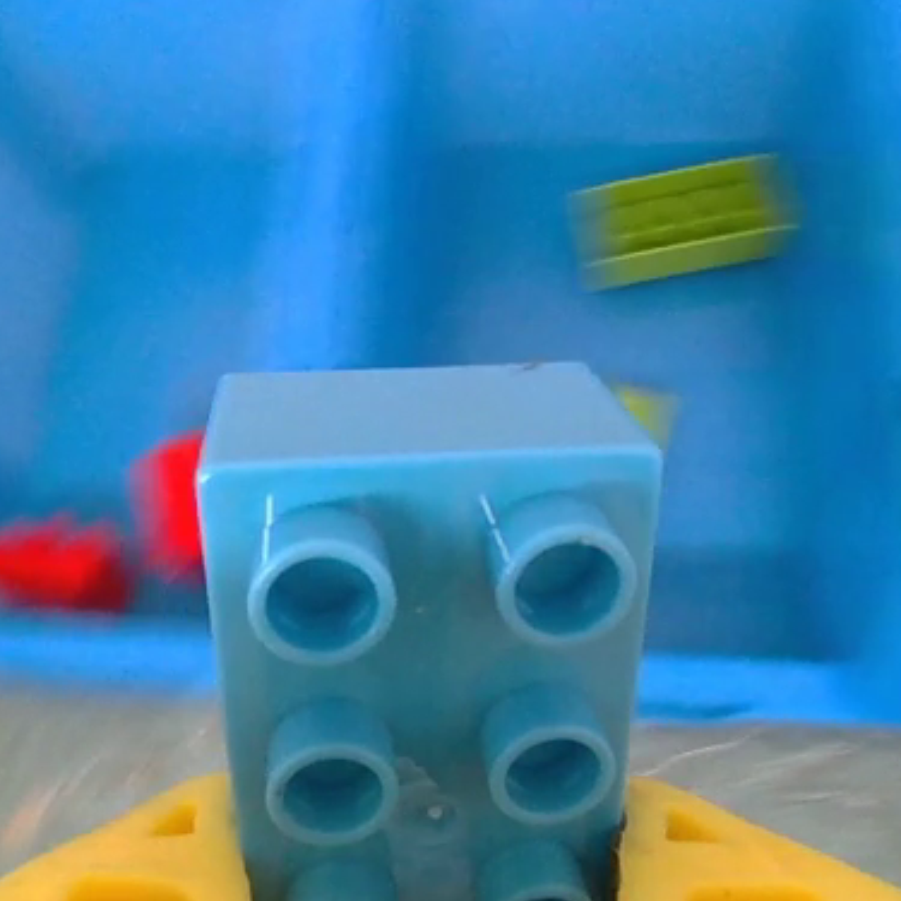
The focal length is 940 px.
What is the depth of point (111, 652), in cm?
27.3
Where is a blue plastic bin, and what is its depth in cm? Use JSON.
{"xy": [157, 152], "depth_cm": 39.4}
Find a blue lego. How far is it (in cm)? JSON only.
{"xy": [428, 534], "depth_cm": 7.0}
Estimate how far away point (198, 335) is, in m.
0.365
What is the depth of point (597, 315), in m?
0.347
